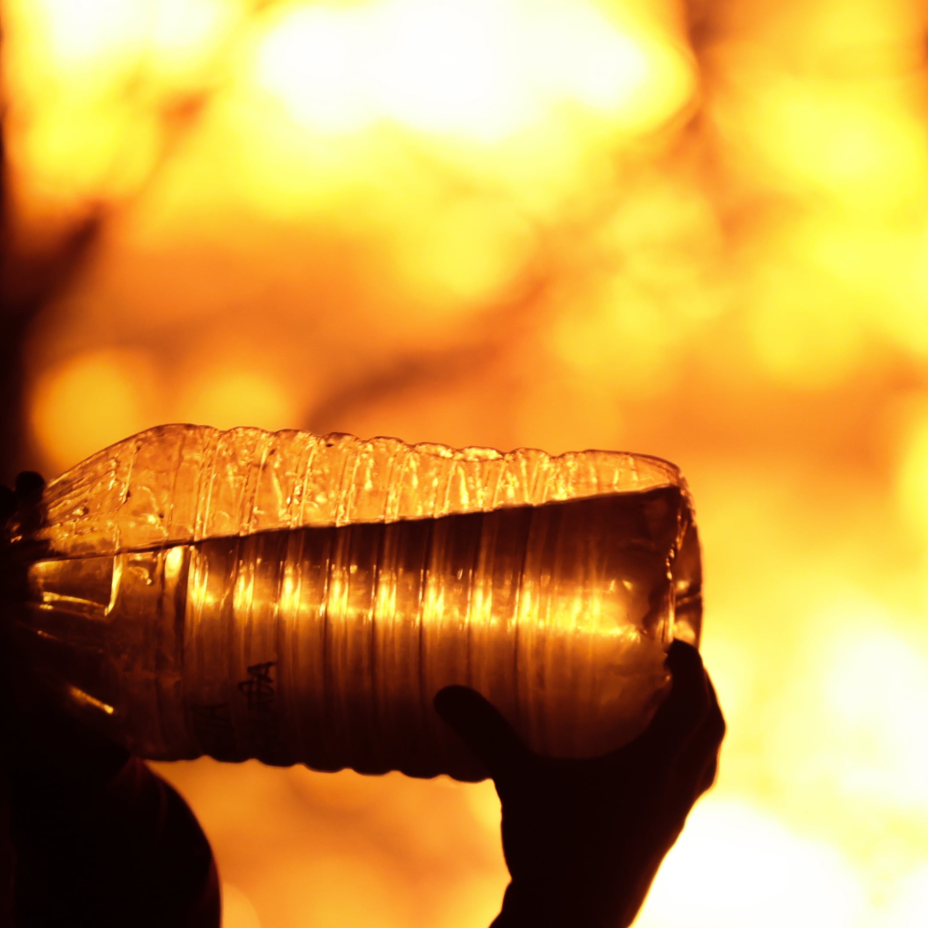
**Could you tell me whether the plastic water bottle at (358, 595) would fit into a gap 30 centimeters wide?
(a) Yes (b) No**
(a) Yes

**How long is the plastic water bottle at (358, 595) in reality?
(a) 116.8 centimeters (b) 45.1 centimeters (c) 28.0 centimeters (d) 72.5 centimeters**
(c) 28.0 centimeters

